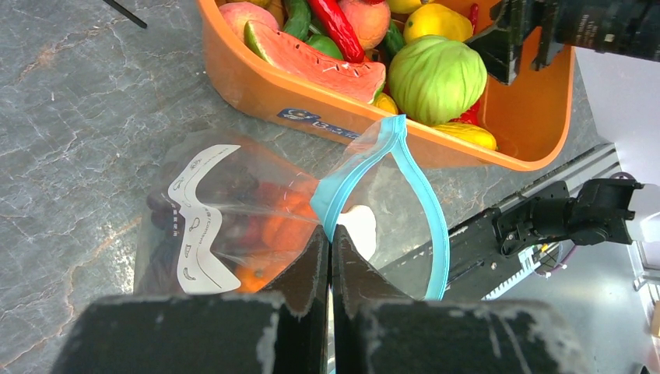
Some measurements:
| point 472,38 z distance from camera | 35.7 cm |
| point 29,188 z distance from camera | 29.2 cm |
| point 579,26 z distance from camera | 28.5 cm |
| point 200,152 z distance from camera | 34.5 cm |
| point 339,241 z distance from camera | 12.0 cm |
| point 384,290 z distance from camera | 7.9 cm |
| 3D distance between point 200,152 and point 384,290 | 31.1 cm |
